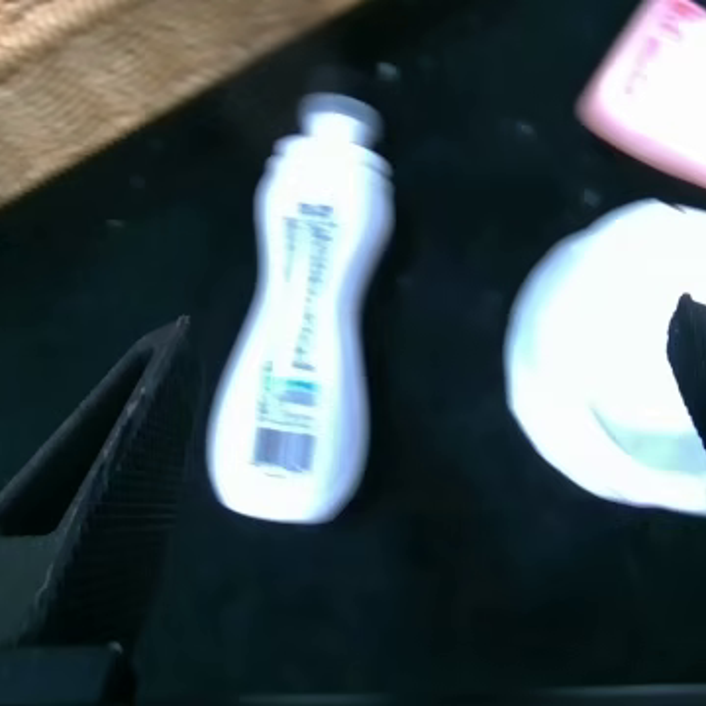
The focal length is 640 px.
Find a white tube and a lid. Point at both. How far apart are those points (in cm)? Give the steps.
White tube: at (301, 334), depth ≈ 19.6 cm
Lid: at (652, 363), depth ≈ 20.2 cm
Gap in the image plane ≈ 11.2 cm
Depth gap = 20.2 - 19.6 = 0.6 cm
Straight-line distance = √(gap in the image plane² + depth gap²) = √(11.2² + 0.6²) = 11.2 cm
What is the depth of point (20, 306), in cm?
22.6
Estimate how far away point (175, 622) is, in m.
0.218
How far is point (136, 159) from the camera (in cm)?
23.2
